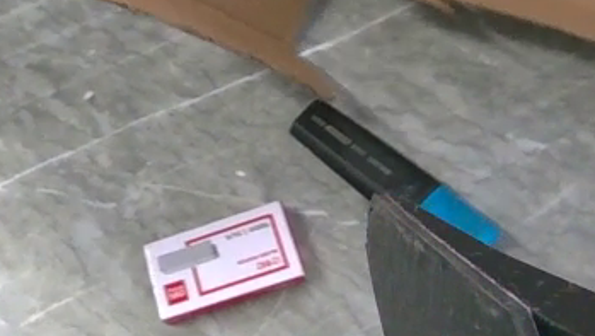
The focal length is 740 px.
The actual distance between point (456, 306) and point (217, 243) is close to 0.246 m.
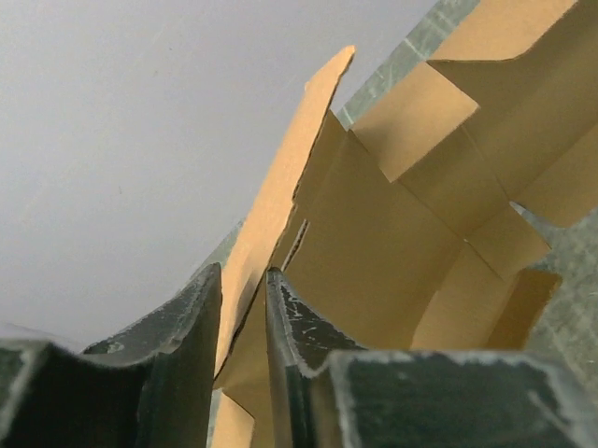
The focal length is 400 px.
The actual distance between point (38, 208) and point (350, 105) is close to 0.531 m.
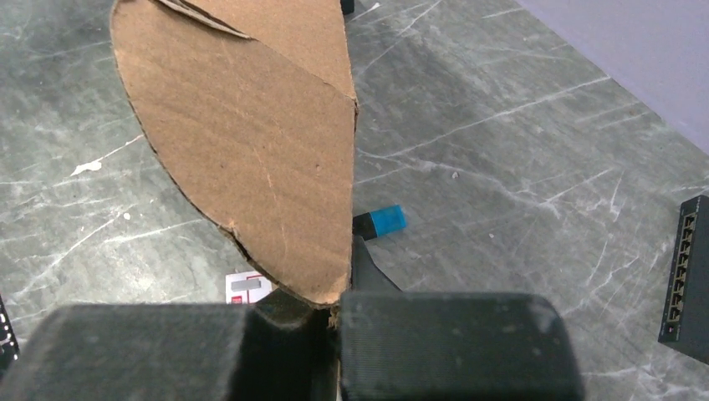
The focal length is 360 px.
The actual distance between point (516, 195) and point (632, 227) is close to 0.125 m.
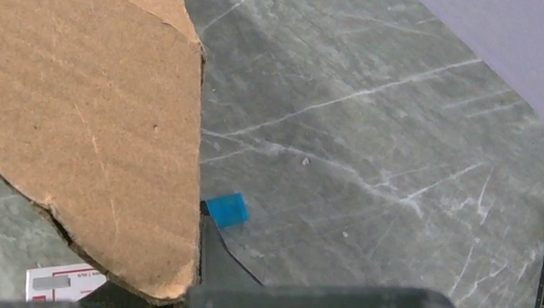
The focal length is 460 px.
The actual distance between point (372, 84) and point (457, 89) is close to 0.096 m.
